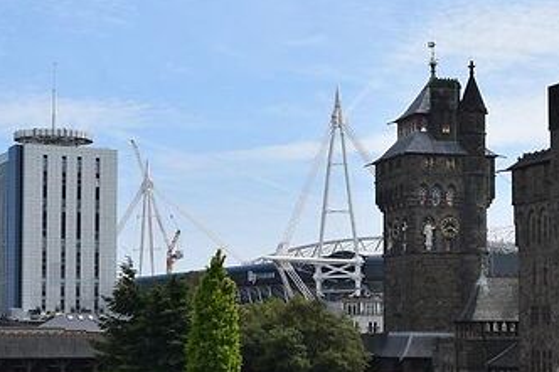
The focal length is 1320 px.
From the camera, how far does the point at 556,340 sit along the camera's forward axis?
7390 centimetres

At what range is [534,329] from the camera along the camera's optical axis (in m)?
76.5

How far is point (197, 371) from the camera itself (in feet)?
255

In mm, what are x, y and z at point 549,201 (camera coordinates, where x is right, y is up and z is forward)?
(15565, -867, 75425)

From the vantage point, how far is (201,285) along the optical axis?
78.8 metres

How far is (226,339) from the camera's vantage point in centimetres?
7762

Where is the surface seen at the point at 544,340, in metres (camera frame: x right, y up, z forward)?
(15.33, -8.95, 75.41)

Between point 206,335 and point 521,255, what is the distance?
1932 centimetres

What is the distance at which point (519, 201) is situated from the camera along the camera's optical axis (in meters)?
79.1

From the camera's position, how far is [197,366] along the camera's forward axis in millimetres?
77617

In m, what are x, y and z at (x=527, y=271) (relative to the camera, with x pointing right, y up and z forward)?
(14.73, -5.09, 77.54)

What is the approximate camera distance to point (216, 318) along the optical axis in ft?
255

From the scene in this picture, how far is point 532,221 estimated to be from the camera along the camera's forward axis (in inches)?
3057
